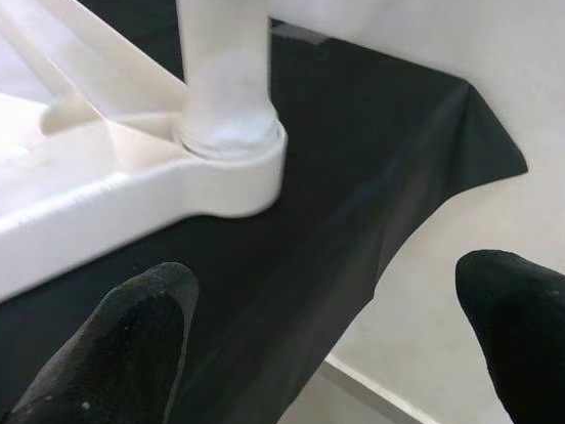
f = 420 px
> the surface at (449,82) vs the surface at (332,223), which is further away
The surface at (449,82).
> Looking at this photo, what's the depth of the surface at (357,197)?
28.1 cm.
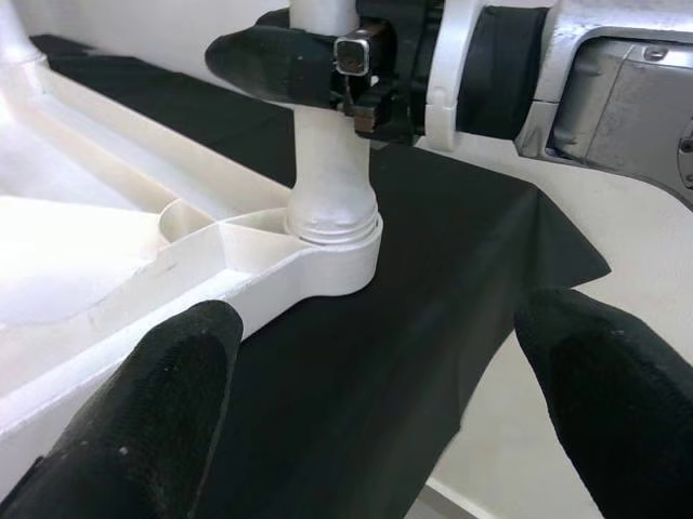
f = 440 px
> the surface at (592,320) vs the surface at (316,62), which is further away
The surface at (316,62).
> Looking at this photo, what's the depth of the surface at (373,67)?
16.2 cm.
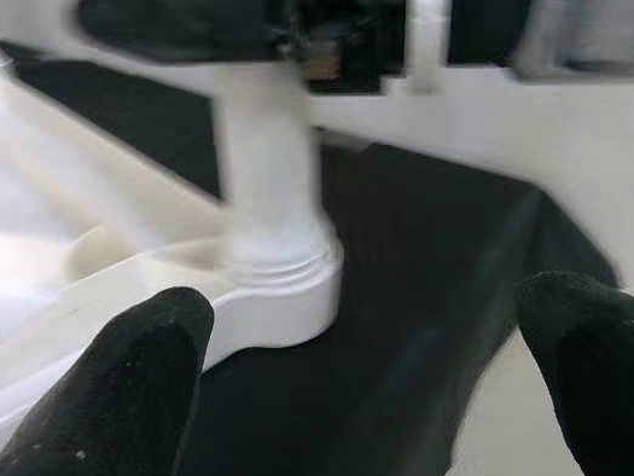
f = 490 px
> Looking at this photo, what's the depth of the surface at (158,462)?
7.2 cm.
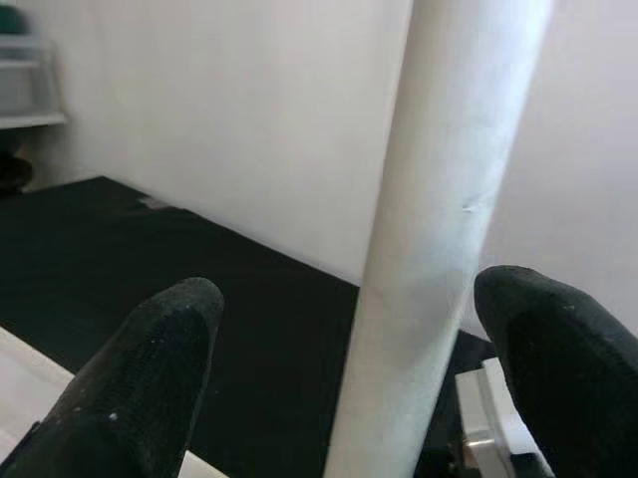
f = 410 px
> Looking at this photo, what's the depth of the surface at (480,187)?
8.9 cm.
